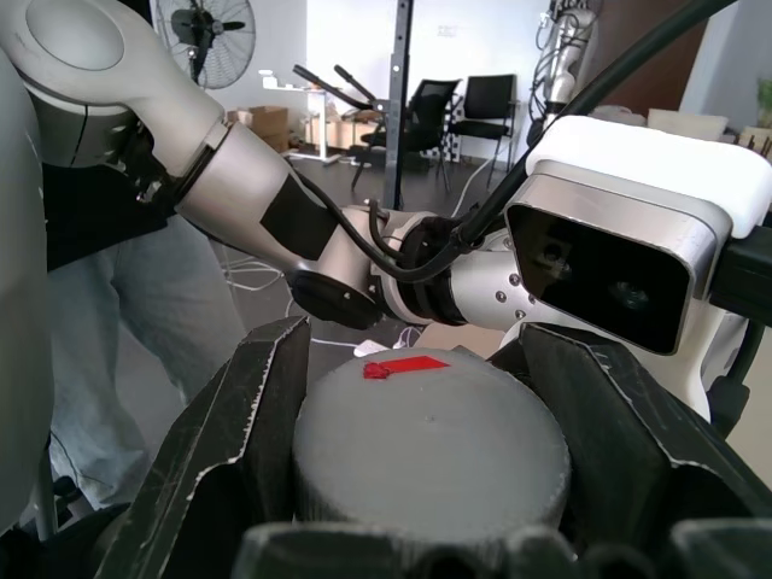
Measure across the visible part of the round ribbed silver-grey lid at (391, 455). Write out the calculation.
Real size ≈ 4.3 cm
Edges: (294, 455), (567, 455)
Apparent size = 567 - 294 = 273 px
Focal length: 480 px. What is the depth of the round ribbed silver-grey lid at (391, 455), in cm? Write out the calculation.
Distance from the camera = focal length * real size / apparent size = 480 * 4.3 / 273 = 7.6 cm
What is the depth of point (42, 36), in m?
0.20
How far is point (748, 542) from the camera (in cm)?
5.4
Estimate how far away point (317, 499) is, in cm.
6.7
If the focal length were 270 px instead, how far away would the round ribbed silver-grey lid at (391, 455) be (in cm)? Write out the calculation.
Distance from the camera = focal length * real size / apparent size = 270 * 4.3 / 273 = 4.3 cm
